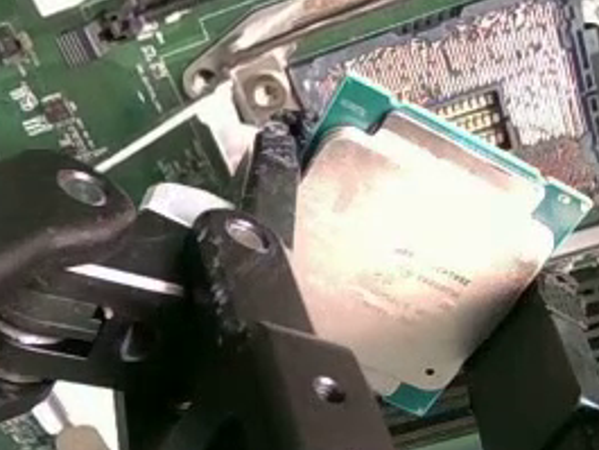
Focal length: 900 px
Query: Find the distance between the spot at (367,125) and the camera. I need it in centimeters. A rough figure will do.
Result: 15
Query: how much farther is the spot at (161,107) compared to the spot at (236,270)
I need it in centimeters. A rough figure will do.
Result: 8
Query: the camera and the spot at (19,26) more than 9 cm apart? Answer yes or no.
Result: Yes
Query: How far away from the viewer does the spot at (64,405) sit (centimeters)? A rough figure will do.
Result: 23
